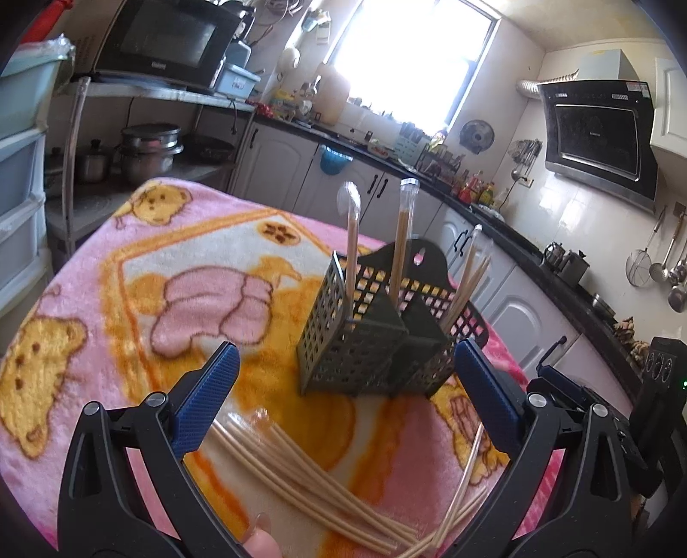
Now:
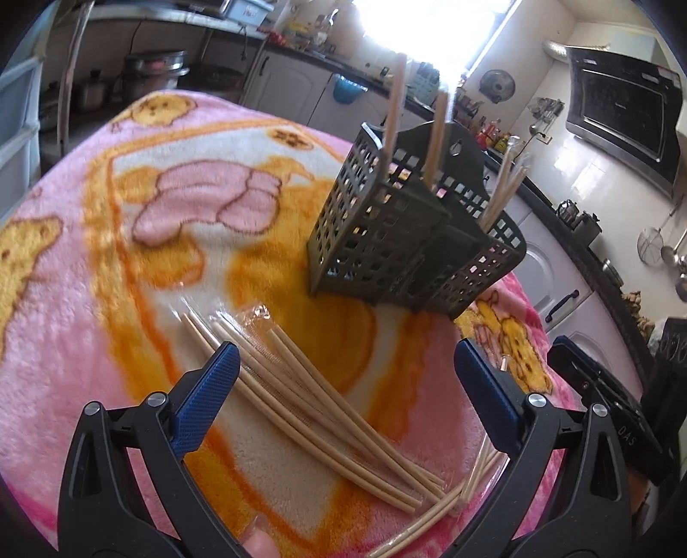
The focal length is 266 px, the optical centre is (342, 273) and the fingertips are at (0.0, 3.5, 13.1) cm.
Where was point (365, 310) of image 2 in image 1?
[347, 402]
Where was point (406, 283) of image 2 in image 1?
[381, 378]
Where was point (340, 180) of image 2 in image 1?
[318, 302]
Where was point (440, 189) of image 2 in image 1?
[407, 294]
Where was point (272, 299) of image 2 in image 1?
[270, 400]
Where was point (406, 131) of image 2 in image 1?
[371, 253]
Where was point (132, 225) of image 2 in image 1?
[149, 336]
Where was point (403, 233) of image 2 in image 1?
[370, 347]
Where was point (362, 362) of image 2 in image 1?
[344, 446]
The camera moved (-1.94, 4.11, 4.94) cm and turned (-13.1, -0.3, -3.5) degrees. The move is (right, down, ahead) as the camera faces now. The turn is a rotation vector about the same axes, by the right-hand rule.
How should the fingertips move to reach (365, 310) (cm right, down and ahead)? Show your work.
Match in image 1: (347, 402)
Lens distortion: small
Without the rotation = (347, 402) rotated by (13.1, 0.3, 3.5) degrees = (342, 333)
Disparity in x = 342 − 365 = -23 px
Pixels from centre = 342 − 342 = 0 px
Depth = (focal length × move right − pixels from centre × move ahead) / disparity = (266 × (-1.94) − 0 × 4.94) / (-23) = (-516.04 − 0) / (-23) = -516.04 / (-23) = 22.4 cm
Right of the camera = (x − centre x) × depth / focal length = (365 − 342) × 22.4 / 266 = 1.9 cm
Down from the camera = (y − centre y) × depth / focal length = (310 − 273) × 22.4 / 266 = 3.1 cm
Offset = (right, down, depth) − fingertips = (1.9, 3.1, 22.4) − (0.0, 3.5, 13.1) = (1.9, -0.4, 9.3) cm
Between the fingers? no
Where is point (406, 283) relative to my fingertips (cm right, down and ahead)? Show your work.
Match in image 1: (381, 378)
Lens distortion: too large to triangulate
Estimated depth ≈ 22.3 cm
Right of the camera = (x − centre x) × depth / focal length = (406 − 342) × 22.3 / 266 = 5.4 cm
Down from the camera = (y − centre y) × depth / focal length = (283 − 273) × 22.3 / 266 = 0.8 cm
Offset = (right, down, depth) − fingertips = (5.4, 0.8, 22.3) − (0.0, 3.5, 13.1) = (5.4, -2.7, 9.2) cm
Between the fingers? no
